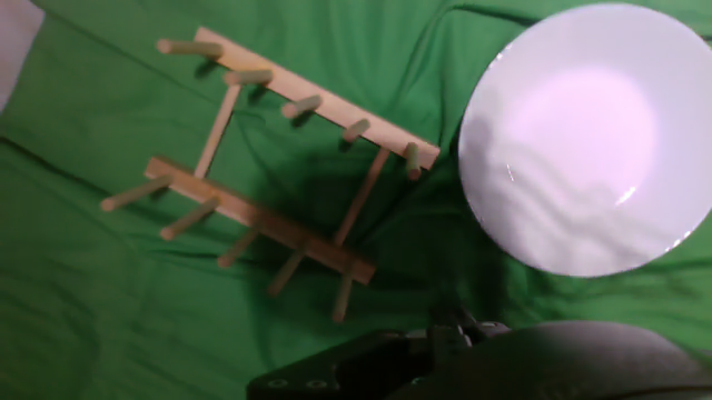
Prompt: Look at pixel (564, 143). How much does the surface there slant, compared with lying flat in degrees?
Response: around 1°

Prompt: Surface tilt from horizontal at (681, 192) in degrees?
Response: around 25°

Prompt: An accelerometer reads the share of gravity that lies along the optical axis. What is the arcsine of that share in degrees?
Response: around 76°

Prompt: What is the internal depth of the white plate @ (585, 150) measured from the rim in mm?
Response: around 22 mm

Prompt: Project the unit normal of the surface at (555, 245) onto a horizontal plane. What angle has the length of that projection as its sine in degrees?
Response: around 21°

